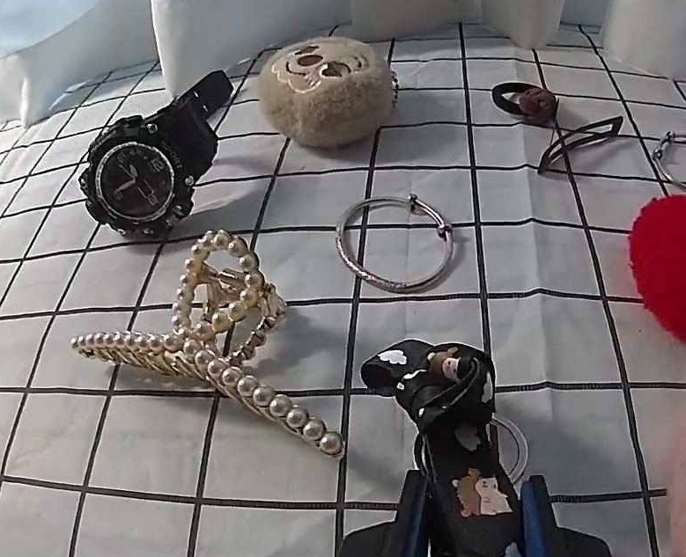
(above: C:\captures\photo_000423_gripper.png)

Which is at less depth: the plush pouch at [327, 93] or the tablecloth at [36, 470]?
the tablecloth
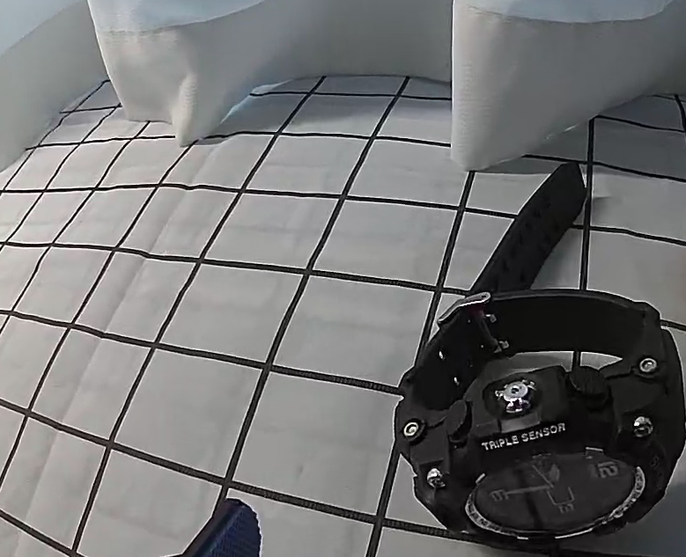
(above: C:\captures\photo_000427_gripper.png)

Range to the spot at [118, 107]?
324 mm
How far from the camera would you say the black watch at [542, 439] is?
87 mm
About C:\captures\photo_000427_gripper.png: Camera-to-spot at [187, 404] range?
170 mm
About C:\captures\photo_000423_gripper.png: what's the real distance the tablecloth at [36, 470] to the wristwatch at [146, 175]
130 mm
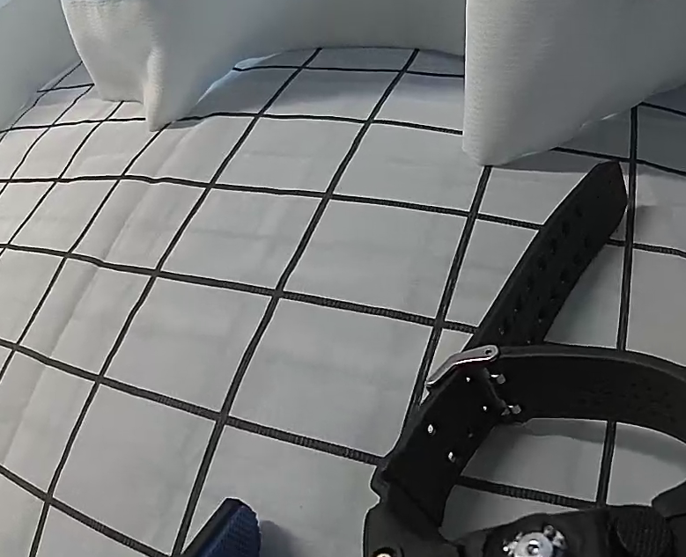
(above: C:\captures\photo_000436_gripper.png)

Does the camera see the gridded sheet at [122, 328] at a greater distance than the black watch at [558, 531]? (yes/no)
yes
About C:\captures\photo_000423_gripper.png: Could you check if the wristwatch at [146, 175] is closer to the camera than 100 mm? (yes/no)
no
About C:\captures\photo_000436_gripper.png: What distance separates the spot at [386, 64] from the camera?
223 mm
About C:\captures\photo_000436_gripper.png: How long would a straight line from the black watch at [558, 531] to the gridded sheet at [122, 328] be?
143 mm
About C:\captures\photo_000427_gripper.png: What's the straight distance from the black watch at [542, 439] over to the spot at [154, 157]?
243 mm
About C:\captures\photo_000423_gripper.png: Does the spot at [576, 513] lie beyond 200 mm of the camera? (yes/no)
no
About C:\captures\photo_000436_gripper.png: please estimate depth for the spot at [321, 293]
153 mm
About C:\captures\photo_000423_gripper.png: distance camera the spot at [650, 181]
231 mm
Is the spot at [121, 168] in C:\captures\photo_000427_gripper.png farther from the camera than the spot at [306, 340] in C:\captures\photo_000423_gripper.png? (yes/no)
yes
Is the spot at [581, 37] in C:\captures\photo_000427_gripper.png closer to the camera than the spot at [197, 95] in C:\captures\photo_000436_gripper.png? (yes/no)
yes
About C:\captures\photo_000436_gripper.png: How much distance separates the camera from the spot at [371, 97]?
207 mm
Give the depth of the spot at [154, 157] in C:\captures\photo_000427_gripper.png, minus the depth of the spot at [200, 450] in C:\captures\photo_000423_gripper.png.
95 mm
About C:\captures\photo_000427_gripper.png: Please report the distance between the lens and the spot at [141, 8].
213 mm
